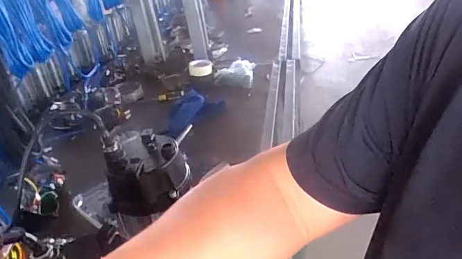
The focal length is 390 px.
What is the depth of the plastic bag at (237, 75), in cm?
162.5
